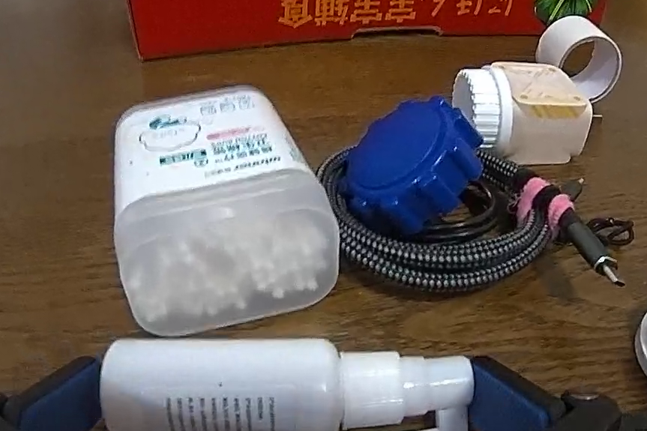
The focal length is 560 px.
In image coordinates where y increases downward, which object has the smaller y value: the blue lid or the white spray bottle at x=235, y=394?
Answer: the blue lid
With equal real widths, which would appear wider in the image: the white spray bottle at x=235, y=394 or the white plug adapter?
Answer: the white spray bottle
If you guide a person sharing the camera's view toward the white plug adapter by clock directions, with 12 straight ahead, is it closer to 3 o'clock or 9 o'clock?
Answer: 3 o'clock
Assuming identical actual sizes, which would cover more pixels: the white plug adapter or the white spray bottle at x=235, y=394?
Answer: the white spray bottle
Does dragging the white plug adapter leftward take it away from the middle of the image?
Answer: no
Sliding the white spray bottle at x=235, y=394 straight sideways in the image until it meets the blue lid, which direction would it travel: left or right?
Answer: right
